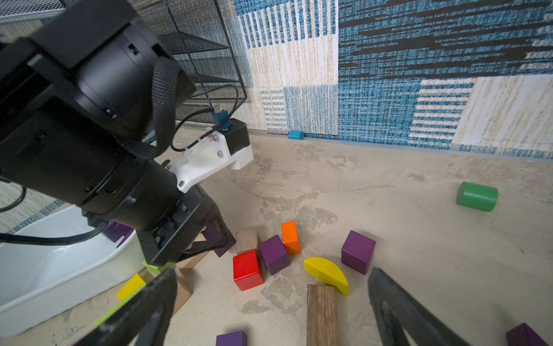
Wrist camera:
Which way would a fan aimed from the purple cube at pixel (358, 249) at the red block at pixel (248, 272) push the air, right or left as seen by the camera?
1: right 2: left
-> 2
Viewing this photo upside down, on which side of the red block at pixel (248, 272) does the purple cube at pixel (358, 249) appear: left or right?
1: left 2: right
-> 1
